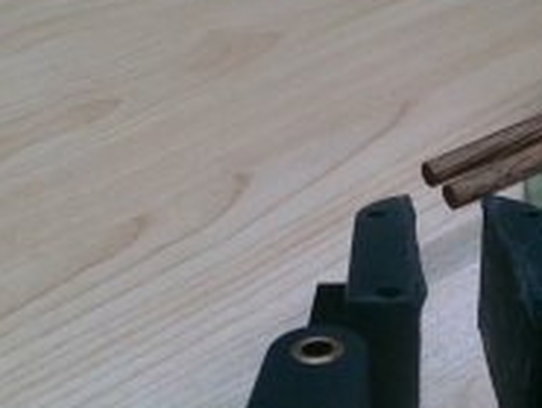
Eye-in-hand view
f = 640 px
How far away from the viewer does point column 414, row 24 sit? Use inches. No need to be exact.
10in

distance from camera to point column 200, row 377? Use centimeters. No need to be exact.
17cm

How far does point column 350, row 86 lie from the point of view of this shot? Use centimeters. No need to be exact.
23cm

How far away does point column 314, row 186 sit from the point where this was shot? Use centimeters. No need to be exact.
20cm

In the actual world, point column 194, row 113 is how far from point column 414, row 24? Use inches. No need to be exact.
4in

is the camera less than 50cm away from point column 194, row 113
yes

